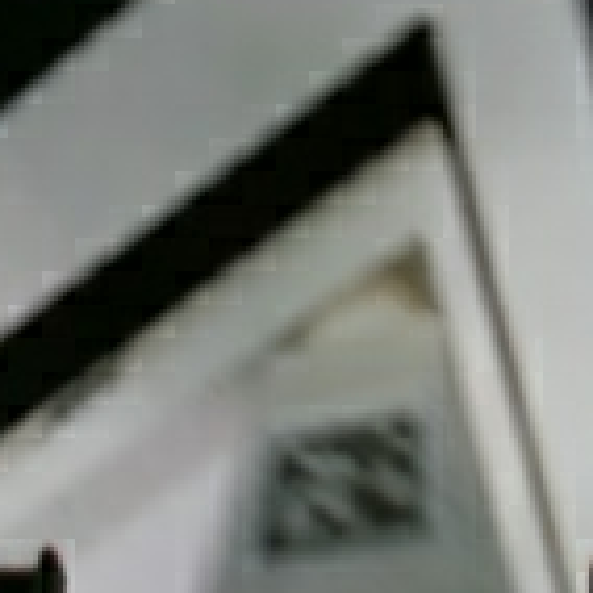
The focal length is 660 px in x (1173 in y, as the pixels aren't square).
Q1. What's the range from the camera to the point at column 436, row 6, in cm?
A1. 10.9 centimetres or so.

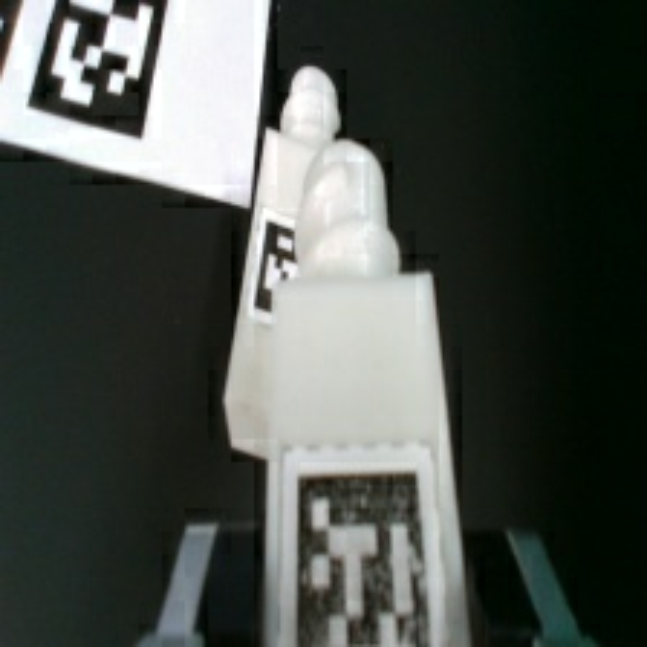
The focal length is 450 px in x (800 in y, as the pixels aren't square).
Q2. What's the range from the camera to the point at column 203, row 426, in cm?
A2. 17.2 centimetres or so.

